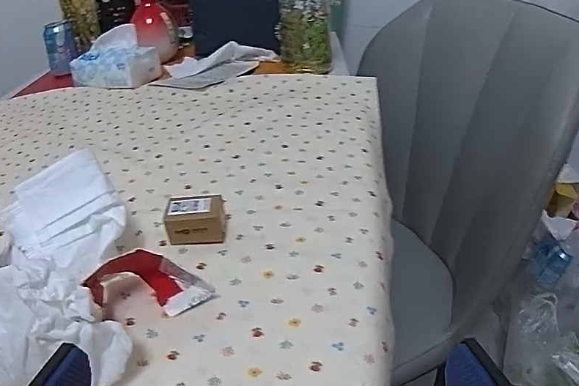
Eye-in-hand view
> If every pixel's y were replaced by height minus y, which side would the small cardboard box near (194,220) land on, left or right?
left
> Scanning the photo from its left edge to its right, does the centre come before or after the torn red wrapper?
after
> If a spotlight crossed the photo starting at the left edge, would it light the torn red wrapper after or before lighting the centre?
before
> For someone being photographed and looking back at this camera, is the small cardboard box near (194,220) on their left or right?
right
